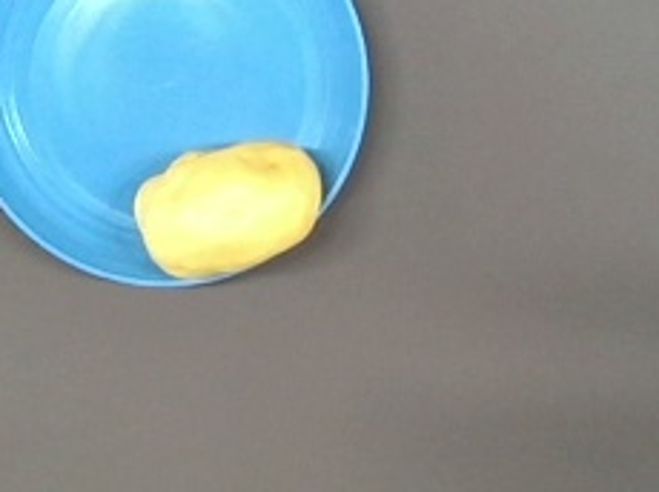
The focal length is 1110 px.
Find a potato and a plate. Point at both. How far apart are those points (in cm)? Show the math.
Potato: pixel (230, 207), depth ~ 51.5 cm
Plate: pixel (161, 15), depth ~ 55.2 cm
Difference across the image ~ 10.1 cm
Depth difference = 55.2 - 51.5 = 3.7 cm
Straight-line distance = sqrt(difference across the image**2 + depth difference**2) = sqrt(10.1**2 + 3.7**2) = 10.8 cm
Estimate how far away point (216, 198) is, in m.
0.517
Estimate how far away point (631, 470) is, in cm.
58.8
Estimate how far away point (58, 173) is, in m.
0.560
